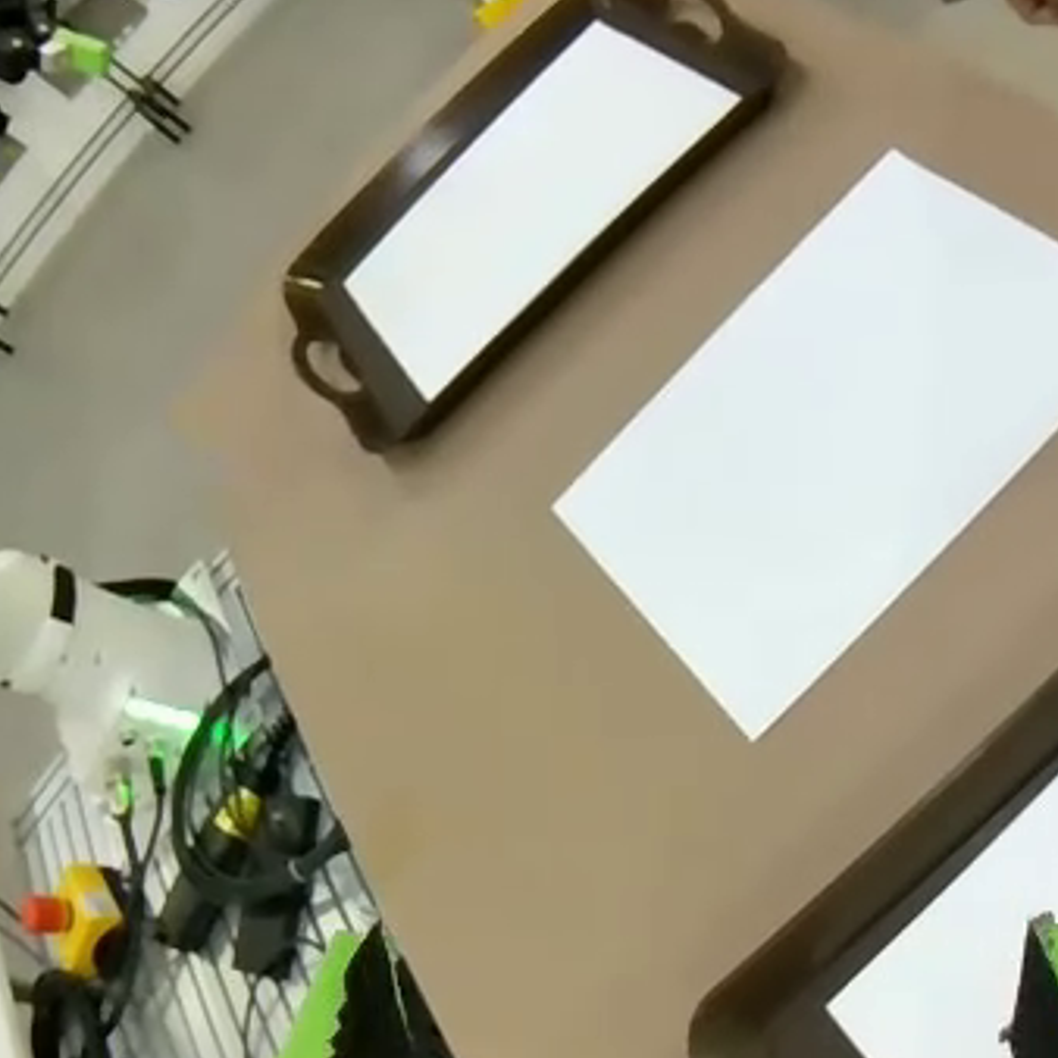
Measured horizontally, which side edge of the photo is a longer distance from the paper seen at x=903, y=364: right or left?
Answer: Left.
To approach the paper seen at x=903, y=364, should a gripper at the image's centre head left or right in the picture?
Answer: Right.
